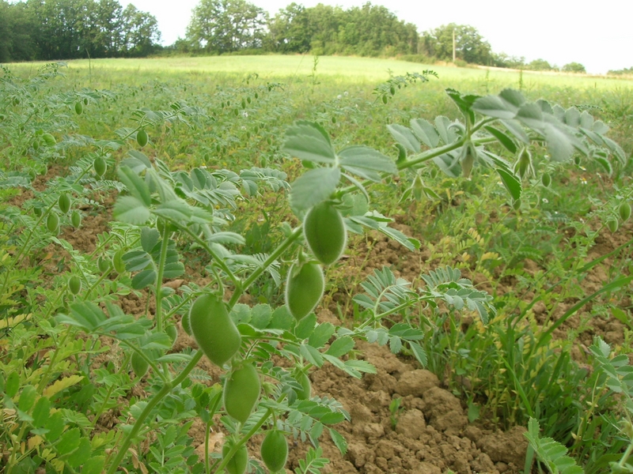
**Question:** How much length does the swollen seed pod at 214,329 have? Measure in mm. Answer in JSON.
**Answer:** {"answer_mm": 23}

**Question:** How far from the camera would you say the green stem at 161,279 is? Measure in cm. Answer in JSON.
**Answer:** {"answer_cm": 24.6}

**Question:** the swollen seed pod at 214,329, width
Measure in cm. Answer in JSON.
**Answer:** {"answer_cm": 1.4}

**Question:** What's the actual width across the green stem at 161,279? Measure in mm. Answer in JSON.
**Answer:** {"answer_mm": 2}

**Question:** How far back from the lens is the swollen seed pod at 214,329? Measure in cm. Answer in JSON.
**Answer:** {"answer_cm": 22.1}

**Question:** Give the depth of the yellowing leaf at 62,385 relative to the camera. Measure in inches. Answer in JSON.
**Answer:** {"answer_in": 12.2}

